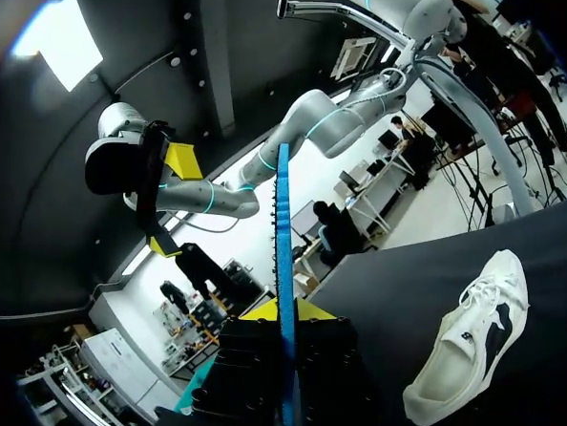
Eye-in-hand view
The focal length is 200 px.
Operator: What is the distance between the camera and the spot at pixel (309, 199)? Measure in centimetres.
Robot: ~359.4 cm
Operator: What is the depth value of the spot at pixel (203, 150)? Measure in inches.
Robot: ~124.5 in
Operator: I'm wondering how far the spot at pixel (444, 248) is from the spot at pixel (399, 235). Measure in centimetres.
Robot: ~237.6 cm
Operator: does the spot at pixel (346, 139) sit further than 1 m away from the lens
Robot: no
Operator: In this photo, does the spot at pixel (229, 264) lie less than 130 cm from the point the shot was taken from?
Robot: no
